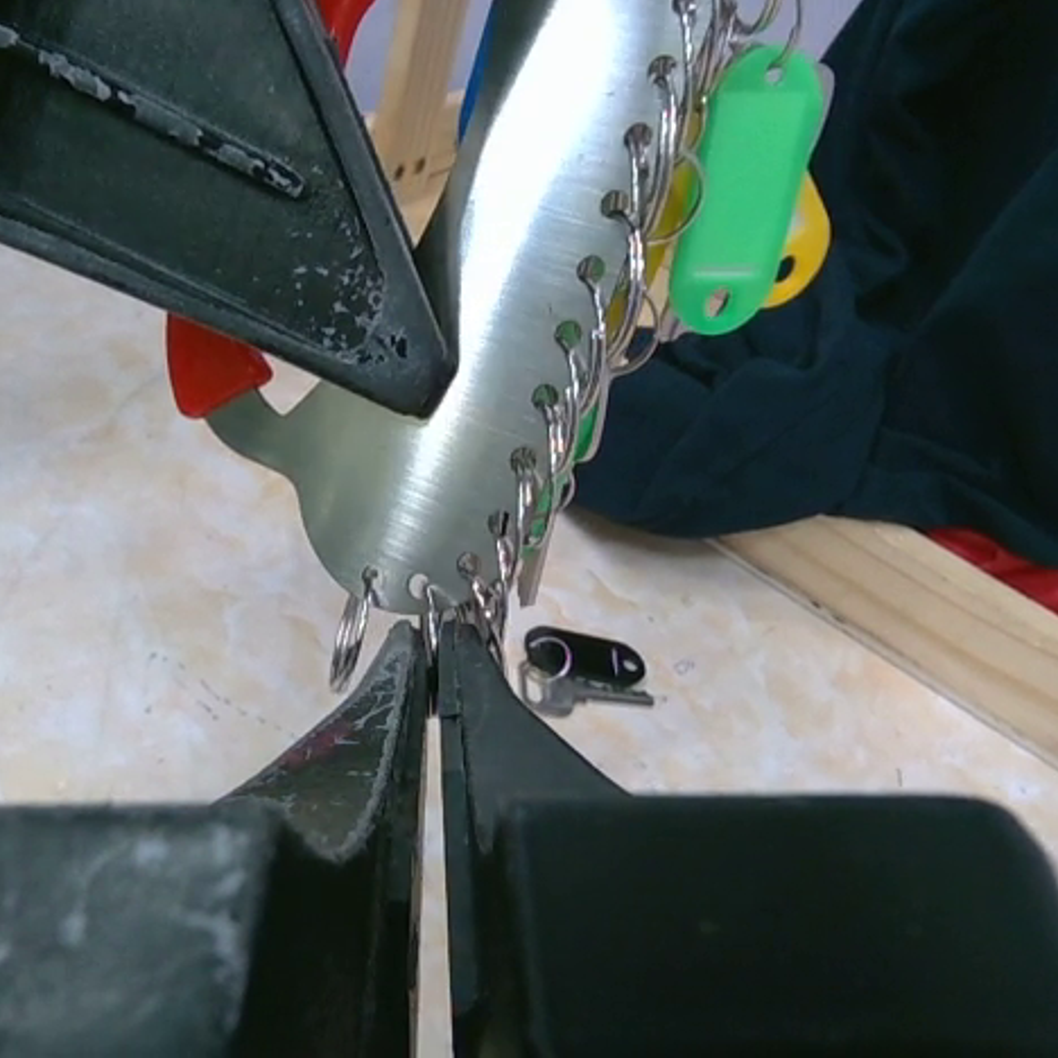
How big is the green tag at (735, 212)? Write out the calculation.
Physical span ≈ 4.5 cm
Opposite edges: (700, 333), (782, 55)
Span in the image = √((782 − 700)² + (333 − 55)²) = 290 px
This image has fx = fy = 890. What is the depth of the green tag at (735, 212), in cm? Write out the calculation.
Distance from the camera = focal length × physical span ÷ span in the image = 890 × 4.5 ÷ 290 = 13.8 cm
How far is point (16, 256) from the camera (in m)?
0.436
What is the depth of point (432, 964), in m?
0.086
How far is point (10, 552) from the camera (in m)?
0.313
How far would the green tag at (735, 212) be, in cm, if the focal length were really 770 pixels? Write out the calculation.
Distance from the camera = focal length × physical span ÷ span in the image = 770 × 4.5 ÷ 290 = 11.9 cm
